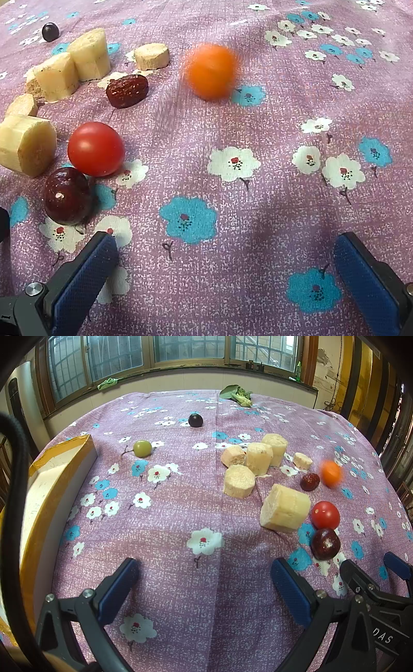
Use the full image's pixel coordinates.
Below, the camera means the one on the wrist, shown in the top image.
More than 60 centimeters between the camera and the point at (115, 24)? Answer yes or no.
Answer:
no
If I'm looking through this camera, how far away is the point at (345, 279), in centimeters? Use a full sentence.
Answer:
From where the picture was taken, the point at (345, 279) is about 8.8 centimeters away.
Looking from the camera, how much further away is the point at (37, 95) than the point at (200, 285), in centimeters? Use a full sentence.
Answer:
Seen from the camera, the point at (37, 95) lies further off than the point at (200, 285) by about 7.7 centimeters.
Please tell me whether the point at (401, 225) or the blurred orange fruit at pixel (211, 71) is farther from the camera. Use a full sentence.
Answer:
Of the two, the point at (401, 225) and the blurred orange fruit at pixel (211, 71), the farther is the blurred orange fruit at pixel (211, 71).
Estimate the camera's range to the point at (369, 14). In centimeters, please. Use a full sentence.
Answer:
Along the camera's viewing axis, the point at (369, 14) is 27.5 centimeters out.
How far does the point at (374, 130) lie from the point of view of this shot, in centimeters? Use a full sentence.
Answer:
The range from the camera to the point at (374, 130) is 14.2 centimeters.
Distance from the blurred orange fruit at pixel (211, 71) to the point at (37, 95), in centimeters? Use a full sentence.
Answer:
The estimated distance from the blurred orange fruit at pixel (211, 71) to the point at (37, 95) is 15.2 centimeters.
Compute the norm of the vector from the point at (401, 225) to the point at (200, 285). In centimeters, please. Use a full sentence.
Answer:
The point at (401, 225) and the point at (200, 285) sit about 10.9 centimeters from each other.
